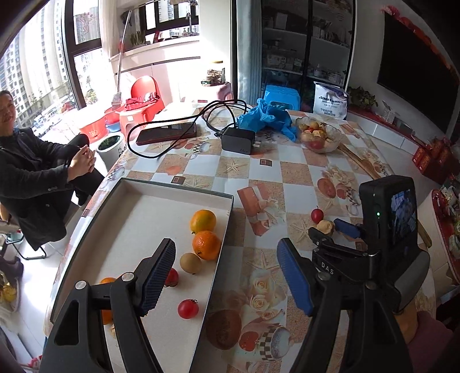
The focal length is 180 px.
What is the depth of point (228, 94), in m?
1.169
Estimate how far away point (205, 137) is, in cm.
41.4
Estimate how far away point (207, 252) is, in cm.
19.8
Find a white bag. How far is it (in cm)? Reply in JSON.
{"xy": [331, 100], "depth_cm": 121.7}
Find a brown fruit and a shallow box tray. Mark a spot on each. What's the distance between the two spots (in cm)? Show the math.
Brown fruit: pixel (190, 262), depth: about 19.4 cm
Shallow box tray: pixel (221, 244), depth: about 20.7 cm
Offset across the image: about 4.2 cm
Depth offset = 20.7 - 19.4 = 1.3 cm
Total distance = sqrt(offset across the image^2 + depth offset^2) = sqrt(4.2^2 + 1.3^2) = 4.4 cm
